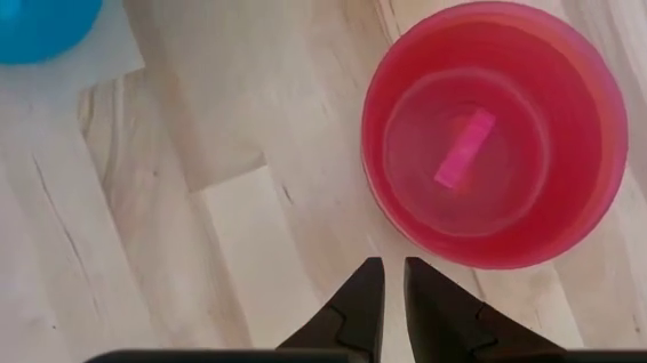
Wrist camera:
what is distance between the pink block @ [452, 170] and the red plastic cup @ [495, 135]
approximately 3.2 centimeters
